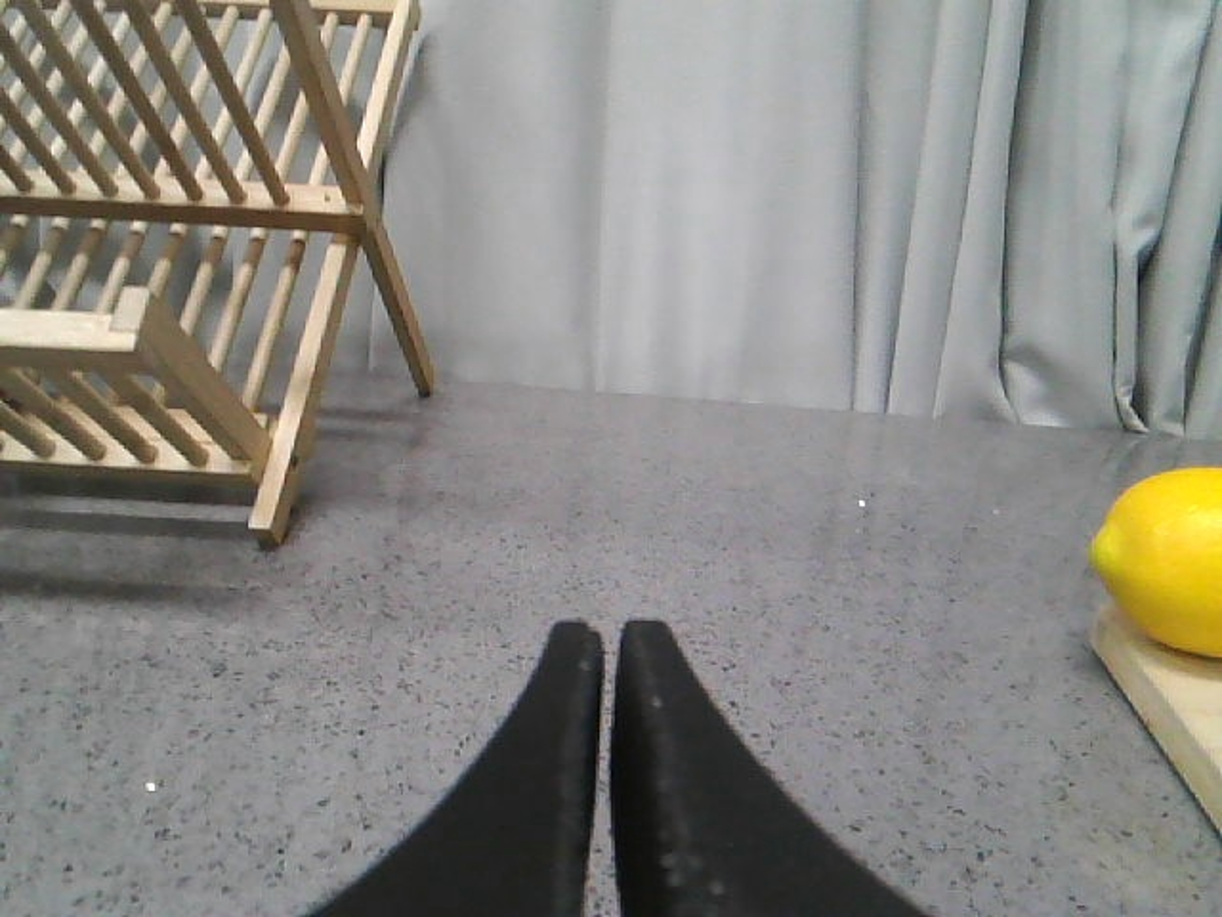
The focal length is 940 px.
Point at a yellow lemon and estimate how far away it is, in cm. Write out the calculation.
Pixel: (1156, 549)
Edges: (1156, 476), (1156, 639)
Size in pixels = 639 − 476 = 163 px
Actual size ≈ 5.4 cm
Depth = focal length × actual size ÷ size in pixels = 940 × 5.4 ÷ 163 = 31.1 cm
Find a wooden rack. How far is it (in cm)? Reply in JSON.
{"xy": [184, 214], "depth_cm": 48.9}
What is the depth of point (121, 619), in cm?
35.8
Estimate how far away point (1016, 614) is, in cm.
39.6
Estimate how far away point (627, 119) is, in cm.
68.6
